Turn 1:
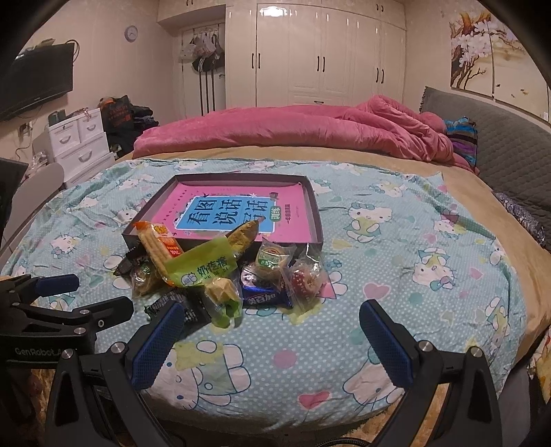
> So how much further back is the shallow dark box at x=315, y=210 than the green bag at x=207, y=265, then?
11.2 cm
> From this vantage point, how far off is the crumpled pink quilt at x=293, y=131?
71.6 cm
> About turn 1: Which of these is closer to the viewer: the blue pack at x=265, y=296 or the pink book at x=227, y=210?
the blue pack
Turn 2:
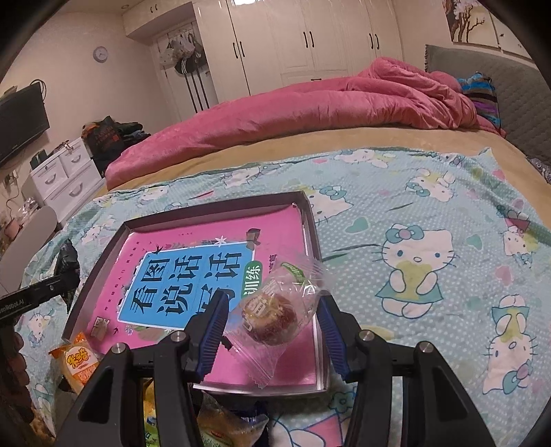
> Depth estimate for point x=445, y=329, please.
12.2 cm
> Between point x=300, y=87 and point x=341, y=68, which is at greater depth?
point x=341, y=68
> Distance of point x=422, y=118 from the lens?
50.2 cm
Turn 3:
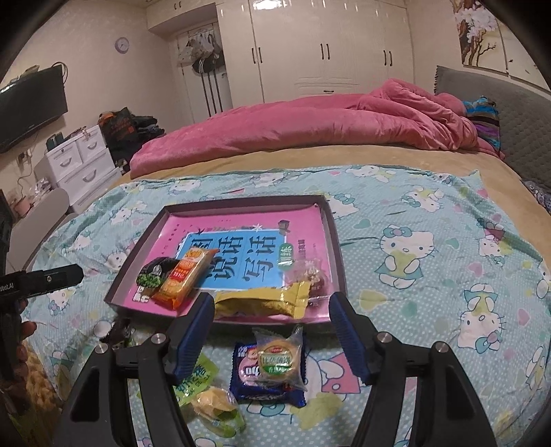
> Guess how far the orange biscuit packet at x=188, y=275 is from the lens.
24.4 cm
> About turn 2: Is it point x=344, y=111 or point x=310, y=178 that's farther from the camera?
point x=344, y=111
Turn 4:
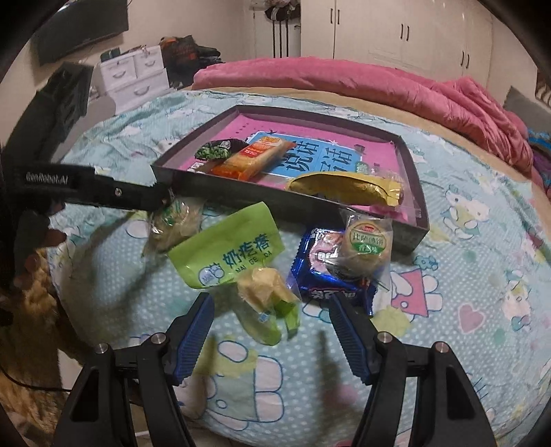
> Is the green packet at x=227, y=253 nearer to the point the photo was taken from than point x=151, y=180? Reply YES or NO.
YES
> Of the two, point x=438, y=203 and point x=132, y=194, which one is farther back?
point x=438, y=203
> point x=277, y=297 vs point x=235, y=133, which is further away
point x=235, y=133
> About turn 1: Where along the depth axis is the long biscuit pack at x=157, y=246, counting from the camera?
22.8 cm
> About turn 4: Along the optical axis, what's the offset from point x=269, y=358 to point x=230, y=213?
7.9 cm
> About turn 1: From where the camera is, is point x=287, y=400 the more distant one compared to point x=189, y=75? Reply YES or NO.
NO
